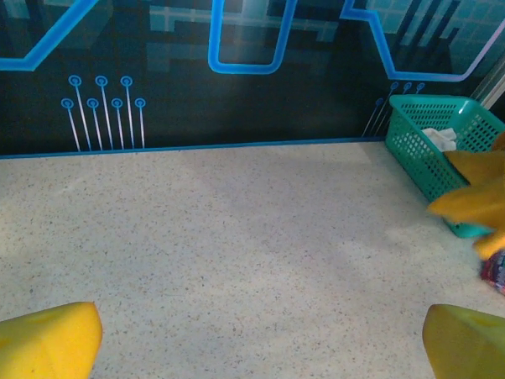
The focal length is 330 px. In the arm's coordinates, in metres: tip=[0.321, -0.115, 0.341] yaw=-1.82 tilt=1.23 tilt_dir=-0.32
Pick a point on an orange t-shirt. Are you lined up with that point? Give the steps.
Orange t-shirt: at (488, 202)
Going straight down, the gripper lands: below the picture
Error right in the picture ≈ 0.333 m
Error up in the picture ≈ 0.251 m
Picture right, in the arm's axes = (cos(yaw), sin(yaw)) = (cos(-1.82), sin(-1.82)) = (-0.247, -0.969)
Picture up, in the arm's axes = (-sin(yaw), cos(yaw)) = (0.969, -0.247)
Move = error right × picture right + error up × picture up = 0.333 × (-0.247, -0.969) + 0.251 × (0.969, -0.247) = (0.161, -0.385) m
Target = tip + move = (0.321, -0.115) + (0.161, -0.385) = (0.482, -0.500) m
Distance to move = √(0.161² + (-0.385)²) = 0.417 m
Lined up (within 0.02 m)? 0.417 ≥ 0.02, so no
